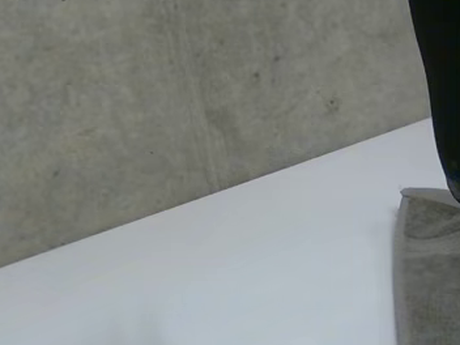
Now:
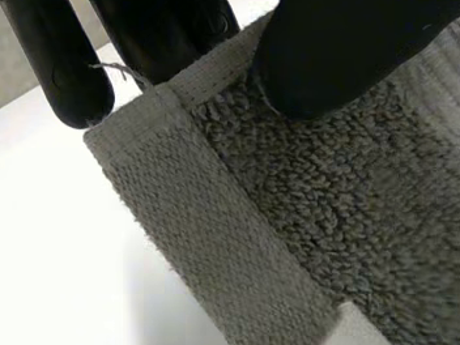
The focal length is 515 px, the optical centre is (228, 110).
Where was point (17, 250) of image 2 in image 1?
out of view
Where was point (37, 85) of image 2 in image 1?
out of view
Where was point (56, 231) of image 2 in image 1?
out of view
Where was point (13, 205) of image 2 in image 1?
out of view
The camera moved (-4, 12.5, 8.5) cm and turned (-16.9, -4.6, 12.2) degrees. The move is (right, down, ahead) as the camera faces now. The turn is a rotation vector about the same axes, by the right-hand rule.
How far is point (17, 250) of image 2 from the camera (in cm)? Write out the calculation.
Match in image 1: out of view, so can't triangulate
Estimated depth ≈ 34.1 cm
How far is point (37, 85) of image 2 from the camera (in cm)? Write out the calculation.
Match in image 1: out of view, so can't triangulate
Estimated depth ≈ 64.6 cm
